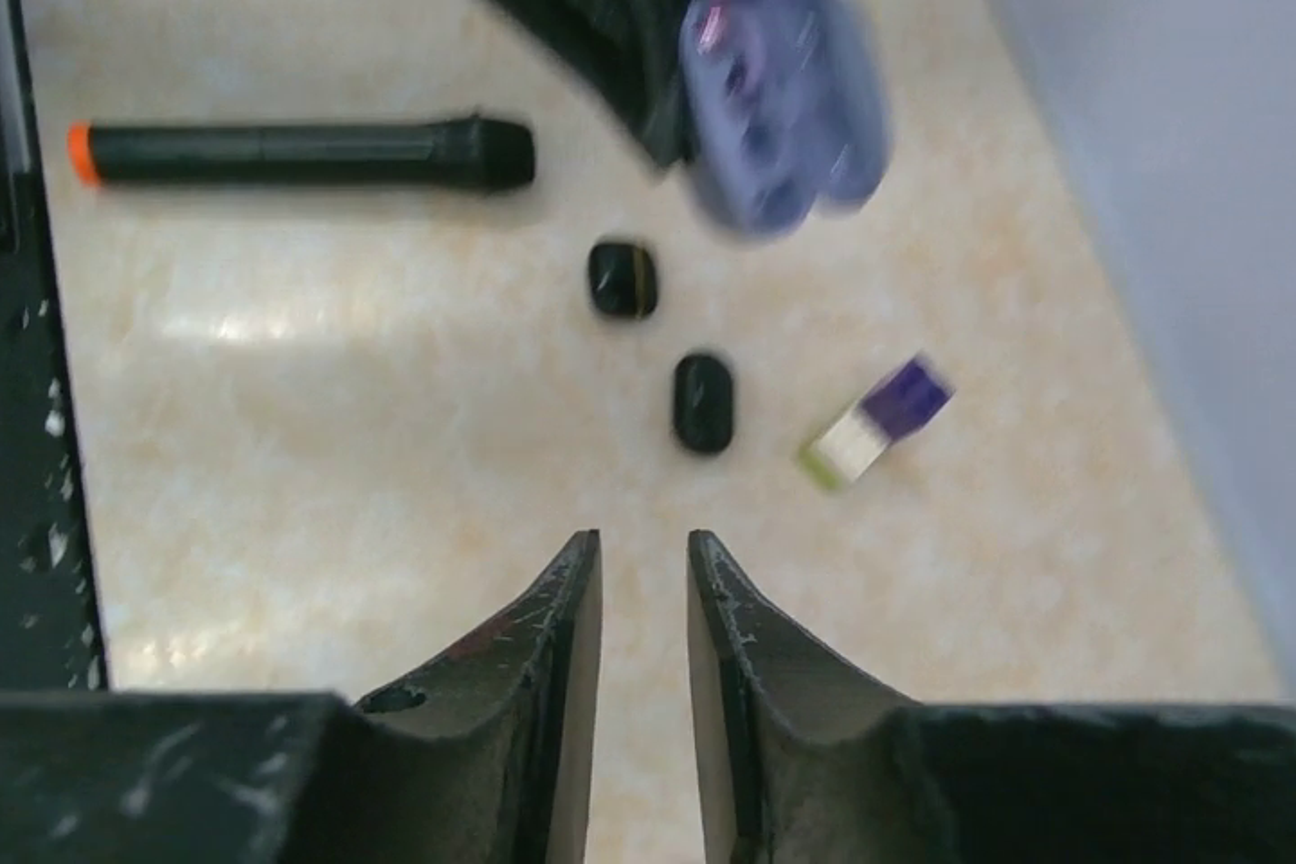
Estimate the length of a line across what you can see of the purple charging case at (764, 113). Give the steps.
Real span ≈ 4.7 cm
Endpoints: (696, 121), (884, 101)
Apparent span = √((884 − 696)² + (121 − 101)²) = 189 px
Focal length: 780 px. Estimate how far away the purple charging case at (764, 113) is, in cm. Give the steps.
Depth = focal length × real span ÷ apparent span = 780 × 4.7 ÷ 189 = 19.4 cm
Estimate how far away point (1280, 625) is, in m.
0.57
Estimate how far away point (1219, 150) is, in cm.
55.4
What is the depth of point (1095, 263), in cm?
61.7
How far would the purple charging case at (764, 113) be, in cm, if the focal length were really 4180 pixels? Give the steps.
Depth = focal length × real span ÷ apparent span = 4180 × 4.7 ÷ 189 = 103.9 cm
